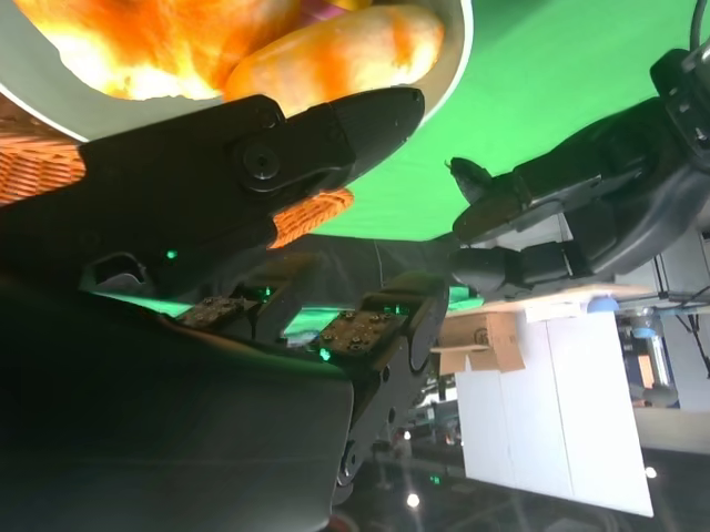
**Question:** What's the depth of the bread at (333, 50) in this frame? Use a full sentence.
**Answer:** The distance from the camera to the bread at (333, 50) is 0.160 m.

**Question:** The spot at pixel (465, 249) is how far from the camera? Use a full sentence.
**Answer:** From the look of it, the spot at pixel (465, 249) is 0.250 m from the camera.

**Question:** What's the depth of the spot at pixel (379, 263) in this frame? Use a full sentence.
**Answer:** The camera is separated from the spot at pixel (379, 263) by 1.187 m.

**Question:** I want to know how far the spot at pixel (474, 153) is from the camera. Use a full sentence.
**Answer:** The camera is separated from the spot at pixel (474, 153) by 0.506 m.

**Question:** Work out how far the spot at pixel (282, 233) is from the camera's viewpoint. Use a full sentence.
**Answer:** The estimated depth of the spot at pixel (282, 233) from the camera is 0.471 m.

**Question:** I'd like to know the distance between the bread at (333, 50) and the spot at pixel (541, 372). Use a full sentence.
**Answer:** The bread at (333, 50) and the spot at pixel (541, 372) sit about 2.728 m from each other.

**Question:** The spot at pixel (541, 372) is how far from the camera? Use a full sentence.
**Answer:** The spot at pixel (541, 372) has a depth from the camera of 2.554 m.

